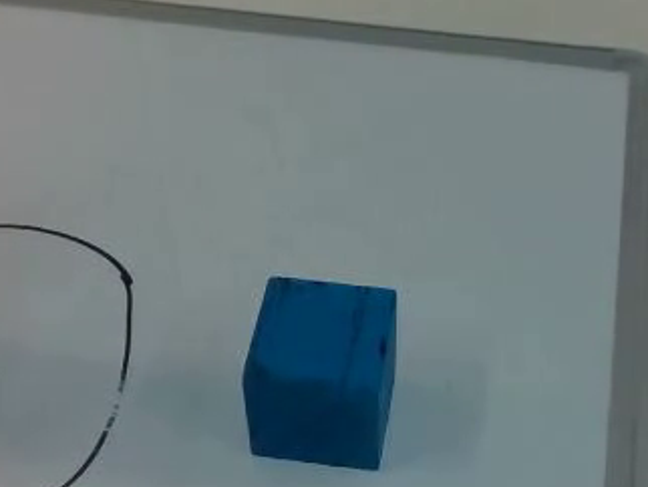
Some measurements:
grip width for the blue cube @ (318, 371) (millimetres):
53
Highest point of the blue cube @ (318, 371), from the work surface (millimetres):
57
